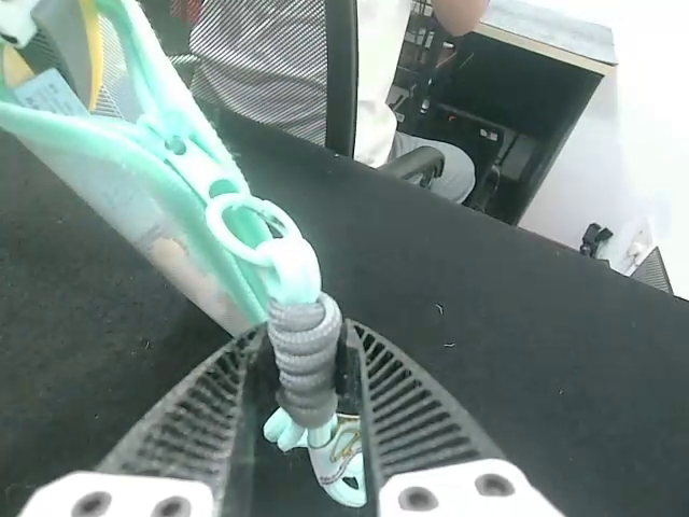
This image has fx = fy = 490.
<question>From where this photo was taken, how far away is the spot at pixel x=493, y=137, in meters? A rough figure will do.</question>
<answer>1.22 meters</answer>
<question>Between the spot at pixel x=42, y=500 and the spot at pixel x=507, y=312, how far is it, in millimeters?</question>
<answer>337 millimeters</answer>
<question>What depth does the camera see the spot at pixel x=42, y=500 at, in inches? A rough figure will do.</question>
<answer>3 inches</answer>
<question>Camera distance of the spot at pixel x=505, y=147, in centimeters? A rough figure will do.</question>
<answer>123 centimeters</answer>
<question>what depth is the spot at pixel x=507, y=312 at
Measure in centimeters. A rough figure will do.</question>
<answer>36 centimeters</answer>
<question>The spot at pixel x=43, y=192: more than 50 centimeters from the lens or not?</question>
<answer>No</answer>
